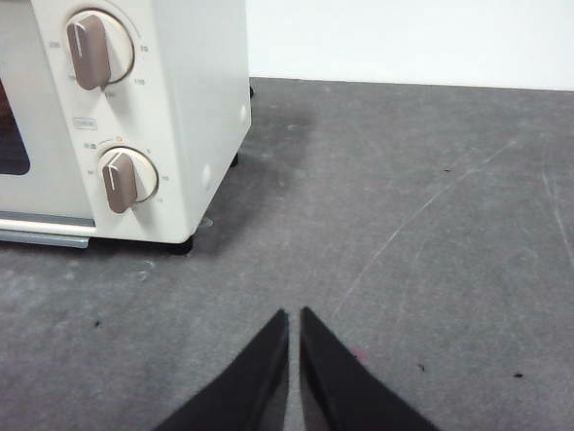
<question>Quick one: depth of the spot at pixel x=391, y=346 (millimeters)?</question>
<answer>258 mm</answer>
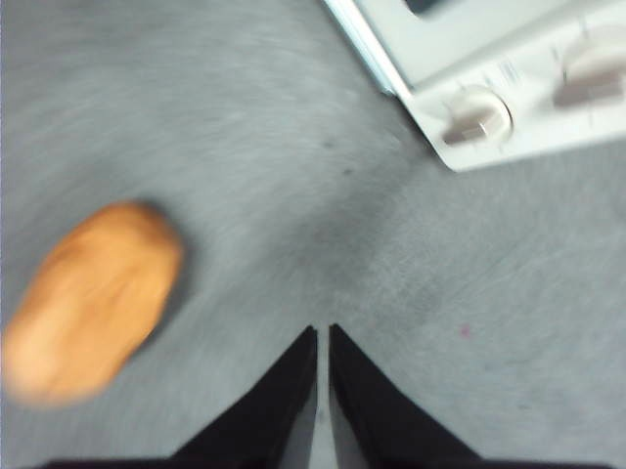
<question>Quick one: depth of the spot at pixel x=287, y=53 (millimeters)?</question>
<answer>295 mm</answer>
